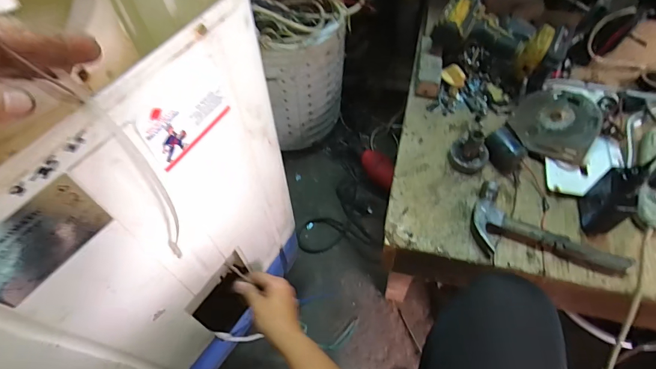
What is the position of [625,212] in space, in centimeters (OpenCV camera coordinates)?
(38.1, 3.6, 48.3)

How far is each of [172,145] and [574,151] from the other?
0.558 m

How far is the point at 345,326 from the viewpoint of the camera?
797 mm

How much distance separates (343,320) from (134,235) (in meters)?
0.559

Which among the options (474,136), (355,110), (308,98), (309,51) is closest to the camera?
(474,136)

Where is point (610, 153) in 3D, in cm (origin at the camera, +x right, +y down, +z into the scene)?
(43.6, -4.8, 58.2)

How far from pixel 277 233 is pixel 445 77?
41.0 centimetres

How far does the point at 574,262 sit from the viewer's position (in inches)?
20.05

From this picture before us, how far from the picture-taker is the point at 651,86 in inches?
24.81

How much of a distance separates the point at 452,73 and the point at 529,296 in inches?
16.18

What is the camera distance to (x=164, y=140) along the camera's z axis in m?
0.324

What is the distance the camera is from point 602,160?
1.903 feet

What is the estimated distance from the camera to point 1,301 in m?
0.267

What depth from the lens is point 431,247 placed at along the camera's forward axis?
20.89 inches

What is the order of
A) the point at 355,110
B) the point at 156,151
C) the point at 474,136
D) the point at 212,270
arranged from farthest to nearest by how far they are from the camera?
the point at 355,110
the point at 474,136
the point at 212,270
the point at 156,151

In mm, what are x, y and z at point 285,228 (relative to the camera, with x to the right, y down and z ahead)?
(-78, 79, 685)

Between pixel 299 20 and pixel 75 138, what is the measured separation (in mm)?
580

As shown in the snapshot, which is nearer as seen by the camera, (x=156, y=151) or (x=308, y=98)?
(x=156, y=151)

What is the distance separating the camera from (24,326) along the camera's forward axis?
0.981 feet

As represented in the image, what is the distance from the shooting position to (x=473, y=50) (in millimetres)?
670

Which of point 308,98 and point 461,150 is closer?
point 461,150

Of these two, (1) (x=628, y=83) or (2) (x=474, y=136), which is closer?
(2) (x=474, y=136)

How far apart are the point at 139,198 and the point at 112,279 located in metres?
0.087
